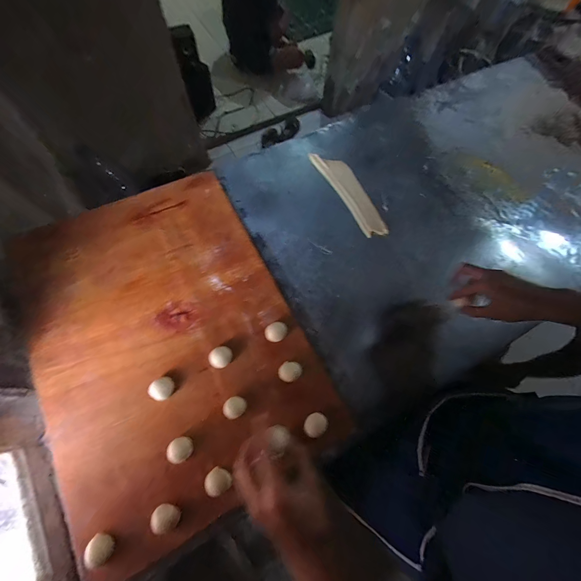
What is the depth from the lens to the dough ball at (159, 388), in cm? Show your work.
Edge pixels: (147, 389), (175, 389)
True size parallel to the image plane ≈ 4.4 cm
Apparent size = 175 - 147 = 28 px
Focal length ≈ 280 px
Depth = focal length · true size / apparent size = 280 · 4.4 / 28 = 44.0 cm
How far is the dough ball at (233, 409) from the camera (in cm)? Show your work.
Edge pixels: (222, 407), (246, 407)
True size parallel to the image plane ≈ 3.8 cm
Apparent size = 246 - 222 = 24 px
Depth = focal length · true size / apparent size = 280 · 3.8 / 24 = 44.3 cm
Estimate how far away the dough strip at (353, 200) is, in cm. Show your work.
Edge pixels: (315, 153), (376, 235)
True size parallel to the image plane ≈ 22.5 cm
Apparent size = √((376 - 315)² + (235 - 153)²) = 102 px
Depth = focal length · true size / apparent size = 280 · 22.5 / 102 = 61.8 cm
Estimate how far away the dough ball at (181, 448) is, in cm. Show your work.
Edge pixels: (179, 437), (179, 463)
True size parallel to the image plane ≈ 4.0 cm
Apparent size = 463 - 437 = 26 px
Depth = focal length · true size / apparent size = 280 · 4.0 / 26 = 43.1 cm
